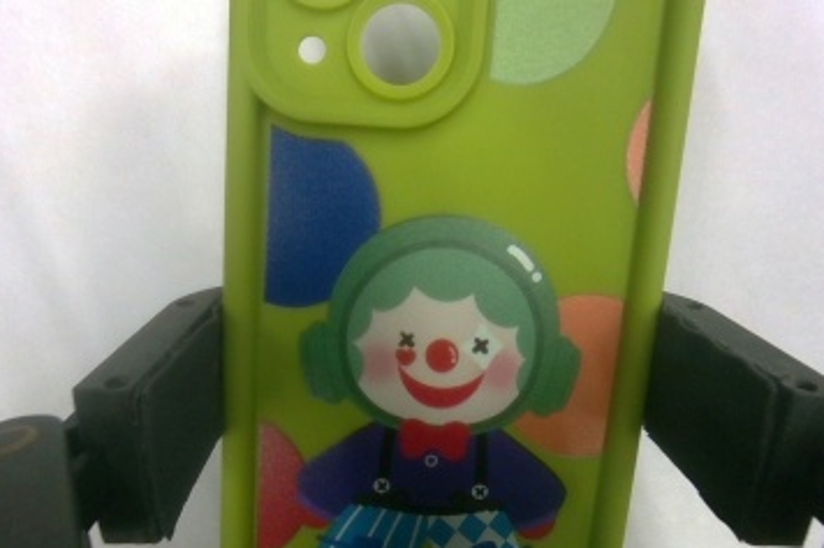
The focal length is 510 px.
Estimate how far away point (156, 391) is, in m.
0.061
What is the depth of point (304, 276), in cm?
8.1
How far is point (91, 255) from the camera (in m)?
0.117
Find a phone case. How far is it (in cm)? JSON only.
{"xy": [452, 188], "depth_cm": 7.9}
